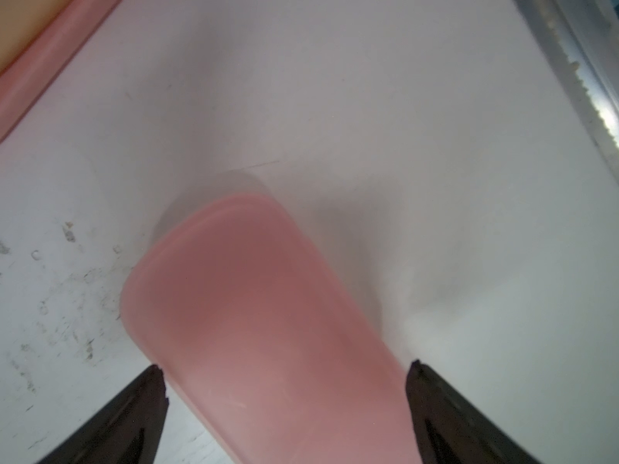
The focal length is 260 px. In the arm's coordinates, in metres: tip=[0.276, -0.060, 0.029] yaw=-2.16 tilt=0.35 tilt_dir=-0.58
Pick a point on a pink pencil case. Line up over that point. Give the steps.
Pink pencil case: at (239, 310)
Spot straight below the gripper: (286, 350)
Offset right in the image ≈ -0.021 m
Offset up in the image ≈ 0.016 m
Image right, in the arm's axes = (cos(yaw), sin(yaw)) = (cos(-2.16), sin(-2.16)) = (-0.556, -0.831)
Image up, in the arm's axes = (-sin(yaw), cos(yaw)) = (0.831, -0.556)
Move = offset right * image right + offset up * image up = -0.021 * (-0.556, -0.831) + 0.016 * (0.831, -0.556) = (0.025, 0.009) m
New position = tip + move = (0.276, -0.060) + (0.025, 0.009) = (0.301, -0.051) m
Length of the move = sqrt(0.025^2 + 0.009^2) = 0.027 m
Lined up before moving (within 0.02 m)? 0.027 >= 0.02, so no
